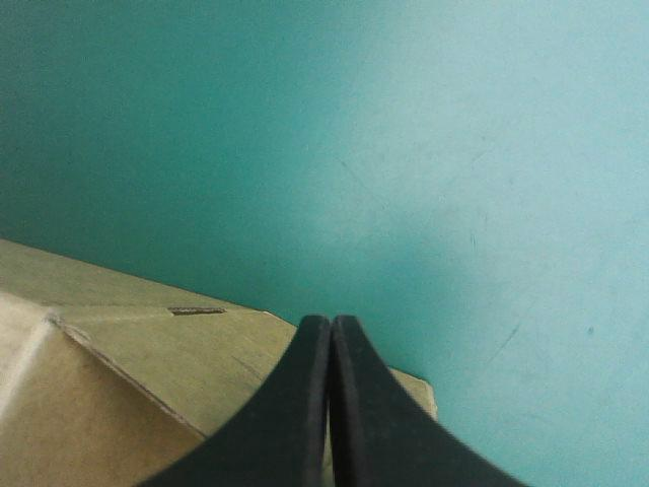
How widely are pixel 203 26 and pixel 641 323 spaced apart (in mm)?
288

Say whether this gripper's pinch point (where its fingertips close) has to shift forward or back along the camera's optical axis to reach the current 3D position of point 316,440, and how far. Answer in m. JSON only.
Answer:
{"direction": "back", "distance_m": 0.051}

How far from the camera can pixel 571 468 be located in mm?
261

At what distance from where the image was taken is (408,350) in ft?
0.904

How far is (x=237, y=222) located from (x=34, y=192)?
13.5 cm

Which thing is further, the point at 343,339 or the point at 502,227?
the point at 502,227

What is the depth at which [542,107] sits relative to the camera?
0.264 metres

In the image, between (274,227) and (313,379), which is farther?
(274,227)

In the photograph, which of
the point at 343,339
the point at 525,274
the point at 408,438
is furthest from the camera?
the point at 525,274

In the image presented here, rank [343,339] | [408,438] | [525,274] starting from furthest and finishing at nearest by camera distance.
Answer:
[525,274] → [343,339] → [408,438]

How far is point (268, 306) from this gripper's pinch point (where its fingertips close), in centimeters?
17.2

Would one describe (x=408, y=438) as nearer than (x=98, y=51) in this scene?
Yes

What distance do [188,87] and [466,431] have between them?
25.0 cm

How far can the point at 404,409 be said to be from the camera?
0.080m

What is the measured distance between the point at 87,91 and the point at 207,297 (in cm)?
14.9

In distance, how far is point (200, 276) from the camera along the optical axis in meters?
0.298

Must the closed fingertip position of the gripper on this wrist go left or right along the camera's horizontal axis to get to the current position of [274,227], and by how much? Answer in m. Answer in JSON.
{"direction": "left", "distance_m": 0.030}

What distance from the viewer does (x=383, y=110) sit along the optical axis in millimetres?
279

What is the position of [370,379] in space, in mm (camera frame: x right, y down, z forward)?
(8, 28, 89)

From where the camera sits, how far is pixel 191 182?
0.299 m

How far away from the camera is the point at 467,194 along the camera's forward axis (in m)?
0.270

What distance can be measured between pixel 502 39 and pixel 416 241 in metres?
0.117

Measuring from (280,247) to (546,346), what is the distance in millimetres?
152

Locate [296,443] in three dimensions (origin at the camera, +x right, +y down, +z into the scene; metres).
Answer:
(-0.004, 0.031, 0.069)

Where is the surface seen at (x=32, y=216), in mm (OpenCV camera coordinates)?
(-183, -2, 318)

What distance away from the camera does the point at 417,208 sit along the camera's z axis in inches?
10.83

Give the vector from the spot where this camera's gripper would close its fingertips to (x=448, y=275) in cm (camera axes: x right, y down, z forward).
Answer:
(6.7, -0.2, 15.0)
